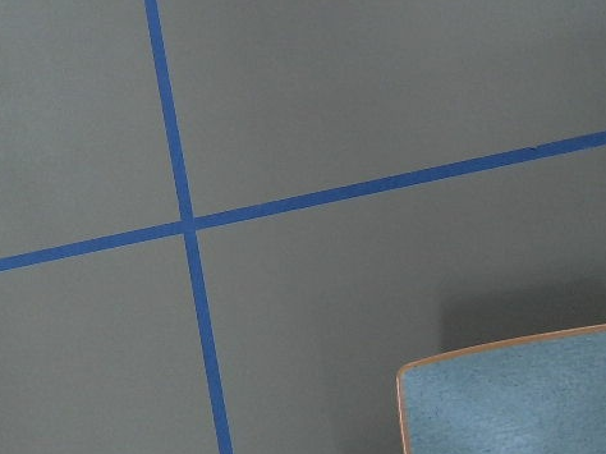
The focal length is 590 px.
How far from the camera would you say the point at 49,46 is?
500 mm

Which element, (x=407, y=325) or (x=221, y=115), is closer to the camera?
(x=407, y=325)

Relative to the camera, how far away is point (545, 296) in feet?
1.447

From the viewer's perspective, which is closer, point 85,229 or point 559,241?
point 559,241

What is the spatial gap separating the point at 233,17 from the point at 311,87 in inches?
3.54

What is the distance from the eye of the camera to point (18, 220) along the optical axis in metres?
0.482

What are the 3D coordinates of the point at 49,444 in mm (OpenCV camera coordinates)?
(-196, 168, 456)

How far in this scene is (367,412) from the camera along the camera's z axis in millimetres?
440

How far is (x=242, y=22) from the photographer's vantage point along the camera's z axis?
0.489 metres

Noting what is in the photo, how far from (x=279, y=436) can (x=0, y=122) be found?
0.343 metres

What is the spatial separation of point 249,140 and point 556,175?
0.238 metres

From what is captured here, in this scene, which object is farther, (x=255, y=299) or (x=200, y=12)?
(x=200, y=12)

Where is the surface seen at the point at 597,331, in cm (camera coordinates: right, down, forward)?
(18.2, 6.5, 36.8)

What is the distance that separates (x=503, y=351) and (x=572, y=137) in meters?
0.183

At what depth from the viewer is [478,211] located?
17.85 inches

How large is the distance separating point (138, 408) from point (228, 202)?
0.173m

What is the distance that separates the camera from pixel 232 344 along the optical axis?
1.492 feet

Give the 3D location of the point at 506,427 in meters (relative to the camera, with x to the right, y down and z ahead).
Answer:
(0.128, 0.126, 0.374)

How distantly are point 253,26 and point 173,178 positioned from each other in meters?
0.142

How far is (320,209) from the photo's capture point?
46.3 centimetres

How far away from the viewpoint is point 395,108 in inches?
18.46
